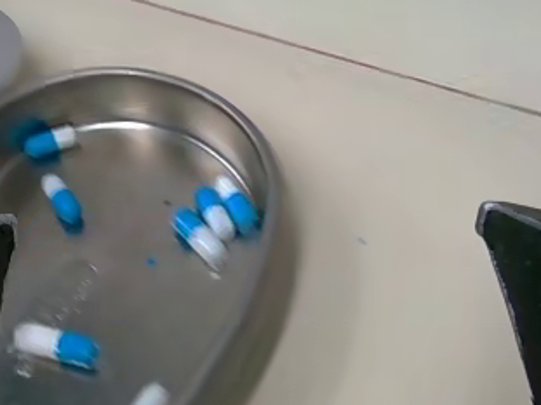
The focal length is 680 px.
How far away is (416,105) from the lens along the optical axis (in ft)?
0.823

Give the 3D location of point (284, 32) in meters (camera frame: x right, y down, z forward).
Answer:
(0.005, -0.071, 0.284)

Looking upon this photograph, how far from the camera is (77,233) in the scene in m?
0.210

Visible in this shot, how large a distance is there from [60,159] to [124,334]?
7.6 cm

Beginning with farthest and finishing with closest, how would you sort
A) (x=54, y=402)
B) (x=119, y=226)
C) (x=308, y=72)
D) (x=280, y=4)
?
(x=280, y=4), (x=308, y=72), (x=119, y=226), (x=54, y=402)

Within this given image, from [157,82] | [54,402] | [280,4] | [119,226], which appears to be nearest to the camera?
[54,402]

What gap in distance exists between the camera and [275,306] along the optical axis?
18.7 centimetres

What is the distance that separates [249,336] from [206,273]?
0.100 feet

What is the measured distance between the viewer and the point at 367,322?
0.184 m

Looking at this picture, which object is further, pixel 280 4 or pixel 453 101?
pixel 280 4

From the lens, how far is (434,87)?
10.19 inches

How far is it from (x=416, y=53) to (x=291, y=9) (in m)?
0.058

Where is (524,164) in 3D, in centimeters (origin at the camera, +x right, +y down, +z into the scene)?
(8.1, -1.3, 23.0)

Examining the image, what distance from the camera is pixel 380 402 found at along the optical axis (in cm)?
16.9

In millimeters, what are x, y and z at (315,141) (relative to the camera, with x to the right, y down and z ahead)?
(15, -21, 235)

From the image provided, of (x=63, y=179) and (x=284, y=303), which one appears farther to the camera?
(x=63, y=179)

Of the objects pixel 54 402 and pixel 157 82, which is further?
pixel 157 82

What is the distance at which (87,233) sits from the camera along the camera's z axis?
0.210m

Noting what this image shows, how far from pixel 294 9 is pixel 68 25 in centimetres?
9.8

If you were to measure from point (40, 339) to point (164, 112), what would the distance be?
0.302ft

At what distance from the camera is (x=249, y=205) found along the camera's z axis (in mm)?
209

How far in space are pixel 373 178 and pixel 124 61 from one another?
0.368 ft

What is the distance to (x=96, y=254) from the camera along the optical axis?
0.205 m
